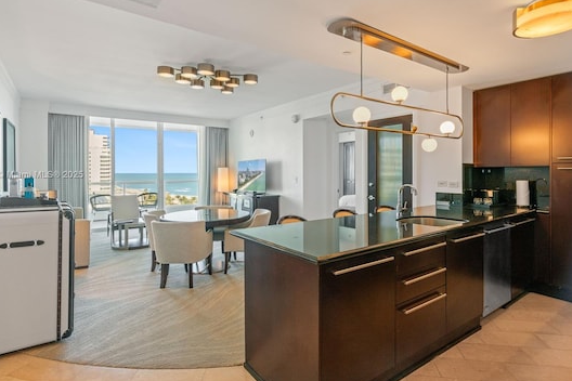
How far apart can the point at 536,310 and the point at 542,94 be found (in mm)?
2194

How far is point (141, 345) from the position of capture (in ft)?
8.37

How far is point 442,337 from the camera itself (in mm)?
2361

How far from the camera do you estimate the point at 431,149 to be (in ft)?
11.2

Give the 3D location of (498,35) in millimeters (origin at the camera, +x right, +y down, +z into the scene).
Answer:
(1549, -1134, 2293)

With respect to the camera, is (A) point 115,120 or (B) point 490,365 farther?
(A) point 115,120

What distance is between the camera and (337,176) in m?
6.62

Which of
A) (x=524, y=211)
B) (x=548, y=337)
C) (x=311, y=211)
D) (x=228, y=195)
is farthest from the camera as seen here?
(x=228, y=195)

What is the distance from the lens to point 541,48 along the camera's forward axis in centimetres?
255

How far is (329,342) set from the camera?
1665mm

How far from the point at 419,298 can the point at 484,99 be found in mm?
2867

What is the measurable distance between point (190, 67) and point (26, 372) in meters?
3.26

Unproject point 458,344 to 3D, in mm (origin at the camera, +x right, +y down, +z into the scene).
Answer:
(1327, 1179, 2538)

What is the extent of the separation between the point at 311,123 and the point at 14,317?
5041 millimetres

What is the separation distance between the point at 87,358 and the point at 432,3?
3.28 meters

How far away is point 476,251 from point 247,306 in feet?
6.07

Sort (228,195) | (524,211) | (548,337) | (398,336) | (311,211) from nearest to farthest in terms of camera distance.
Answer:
1. (398,336)
2. (548,337)
3. (524,211)
4. (311,211)
5. (228,195)

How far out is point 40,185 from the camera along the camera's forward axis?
6.43m

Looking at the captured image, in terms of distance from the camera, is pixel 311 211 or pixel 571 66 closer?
pixel 571 66

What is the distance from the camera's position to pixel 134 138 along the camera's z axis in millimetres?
7826

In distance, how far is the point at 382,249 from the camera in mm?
1892

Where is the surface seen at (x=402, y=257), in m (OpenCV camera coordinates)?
(0.72, 0.41, 2.01)

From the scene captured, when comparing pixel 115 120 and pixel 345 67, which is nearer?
pixel 345 67
